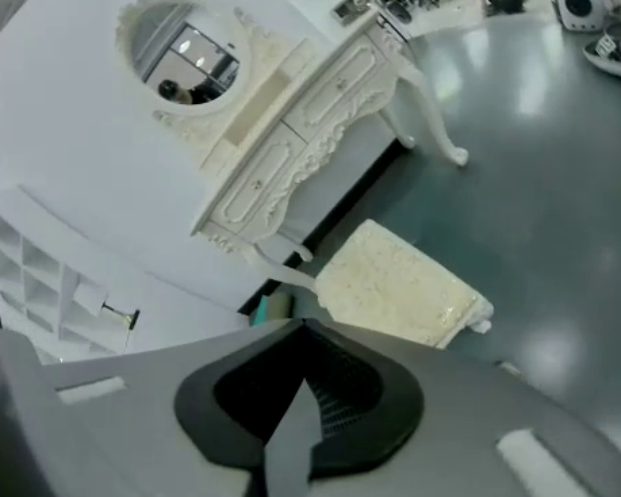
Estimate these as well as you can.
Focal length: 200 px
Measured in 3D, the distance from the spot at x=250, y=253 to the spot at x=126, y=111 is 87 cm.
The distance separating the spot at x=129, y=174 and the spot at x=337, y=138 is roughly 100 cm.
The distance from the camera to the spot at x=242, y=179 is 58 cm.
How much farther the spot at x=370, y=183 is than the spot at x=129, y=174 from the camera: 44 cm.
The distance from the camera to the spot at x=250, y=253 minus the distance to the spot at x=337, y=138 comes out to 16 cm.
